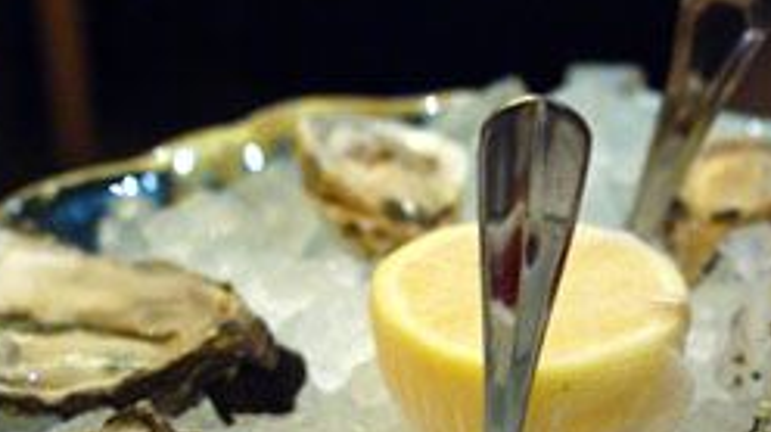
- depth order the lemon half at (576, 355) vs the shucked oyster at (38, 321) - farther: the shucked oyster
